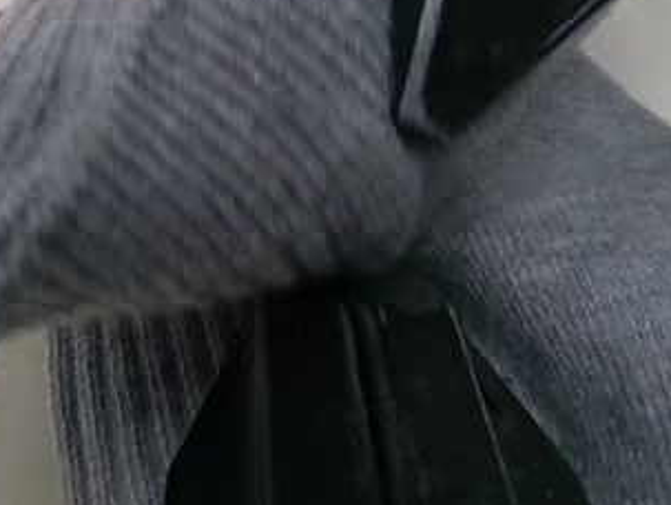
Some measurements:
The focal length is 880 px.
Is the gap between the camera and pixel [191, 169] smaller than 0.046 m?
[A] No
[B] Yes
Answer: [A]
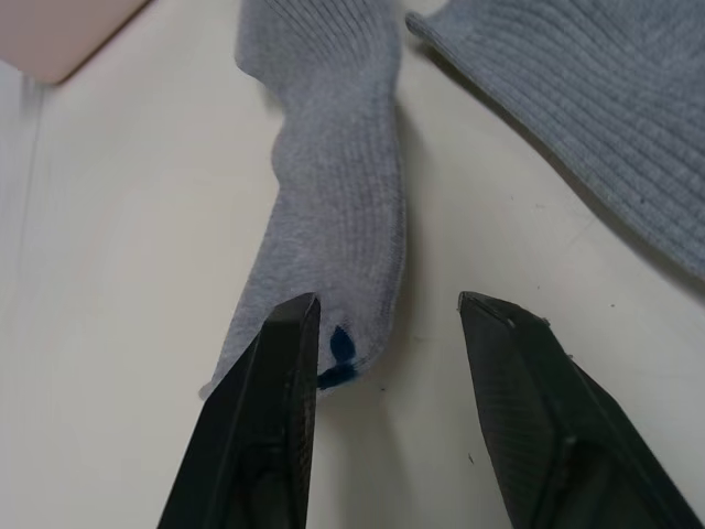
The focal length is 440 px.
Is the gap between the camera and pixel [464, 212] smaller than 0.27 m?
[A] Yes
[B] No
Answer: [A]
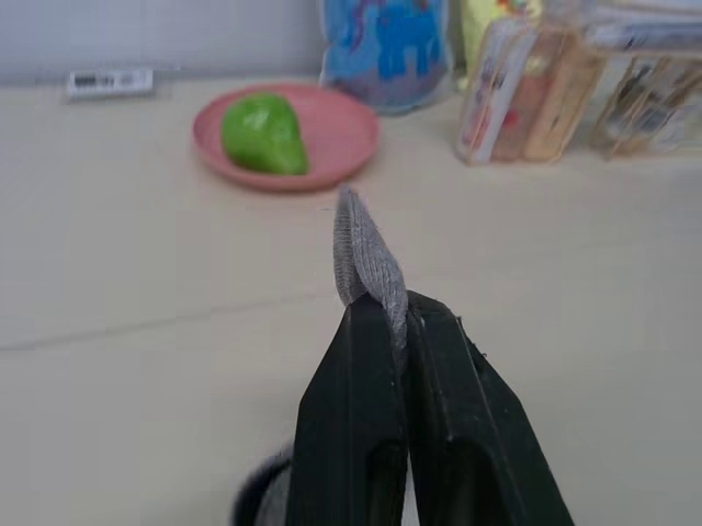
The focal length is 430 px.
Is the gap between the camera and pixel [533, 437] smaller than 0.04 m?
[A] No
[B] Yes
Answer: [A]
